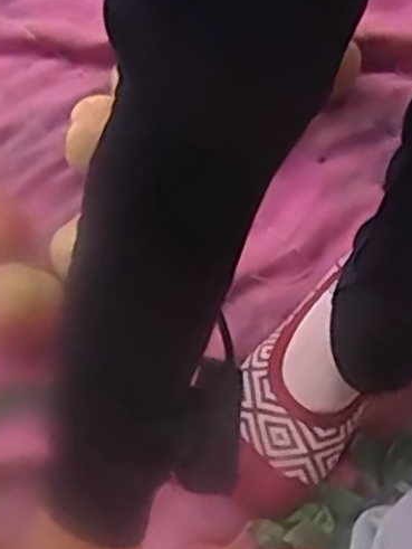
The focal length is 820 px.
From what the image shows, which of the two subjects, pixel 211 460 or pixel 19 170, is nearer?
pixel 211 460

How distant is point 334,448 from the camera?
58.5cm

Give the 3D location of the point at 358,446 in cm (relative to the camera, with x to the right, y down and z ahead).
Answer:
(10.8, 12.3, 59.2)

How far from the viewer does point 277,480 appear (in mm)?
571

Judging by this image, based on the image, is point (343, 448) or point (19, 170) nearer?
point (343, 448)

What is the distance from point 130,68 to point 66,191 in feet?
1.323

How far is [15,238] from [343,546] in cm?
34.0

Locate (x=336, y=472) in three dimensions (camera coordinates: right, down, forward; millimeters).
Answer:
(92, 140, 587)

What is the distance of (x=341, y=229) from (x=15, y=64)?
338 mm

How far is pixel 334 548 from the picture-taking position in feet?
1.906

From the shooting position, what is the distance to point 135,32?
0.310 m

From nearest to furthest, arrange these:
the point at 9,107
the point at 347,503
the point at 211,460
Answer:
1. the point at 211,460
2. the point at 347,503
3. the point at 9,107

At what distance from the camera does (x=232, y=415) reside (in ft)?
1.459

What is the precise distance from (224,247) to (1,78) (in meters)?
0.458

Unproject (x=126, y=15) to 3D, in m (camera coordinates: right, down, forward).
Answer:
(-0.030, -0.097, 0.307)

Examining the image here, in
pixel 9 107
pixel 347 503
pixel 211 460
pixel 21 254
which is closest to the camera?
pixel 211 460

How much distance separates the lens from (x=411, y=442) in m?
0.591

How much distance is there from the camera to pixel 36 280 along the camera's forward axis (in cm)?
61.0

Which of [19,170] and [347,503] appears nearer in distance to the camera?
[347,503]

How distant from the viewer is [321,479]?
22.94 inches

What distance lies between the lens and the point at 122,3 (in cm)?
30.5

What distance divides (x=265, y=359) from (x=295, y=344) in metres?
0.025

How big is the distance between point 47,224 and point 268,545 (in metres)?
0.323
